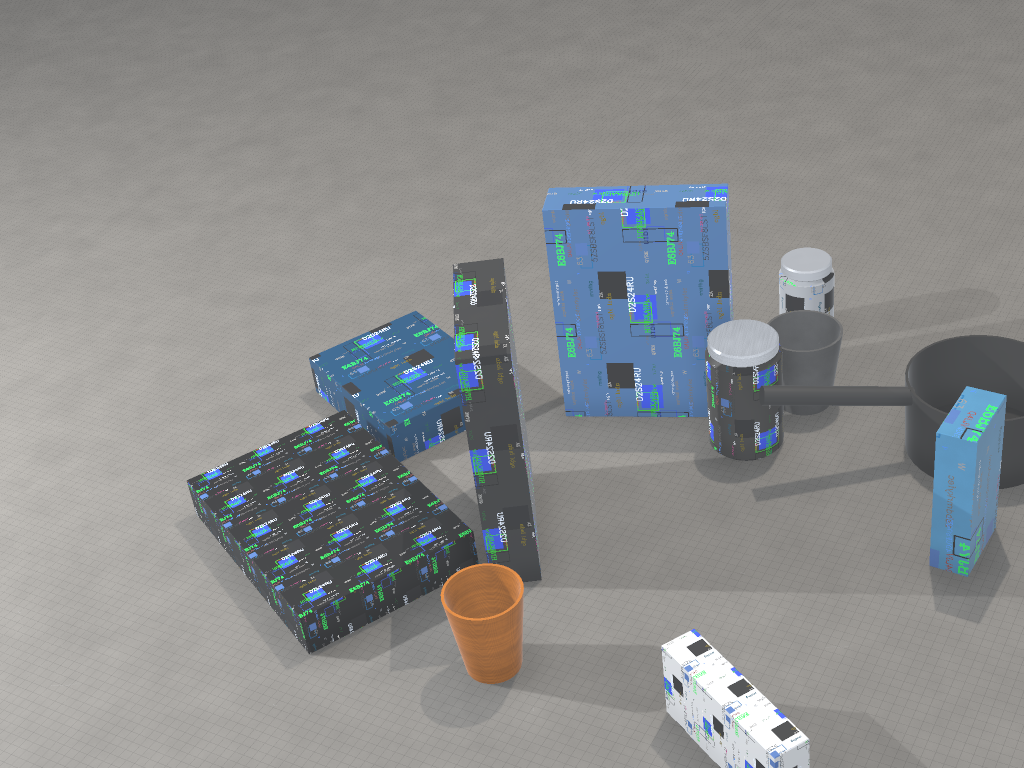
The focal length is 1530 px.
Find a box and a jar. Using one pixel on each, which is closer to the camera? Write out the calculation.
Box: pixel (331, 528), depth ≈ 167.7 cm
Jar: pixel (806, 281), depth ≈ 190.6 cm
Comparison: 167.7 < 190.6
Answer: box
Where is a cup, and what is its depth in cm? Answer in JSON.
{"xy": [809, 363], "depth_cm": 178.0}
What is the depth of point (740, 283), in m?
2.101
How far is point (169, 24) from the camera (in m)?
3.215
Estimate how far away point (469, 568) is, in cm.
152.6
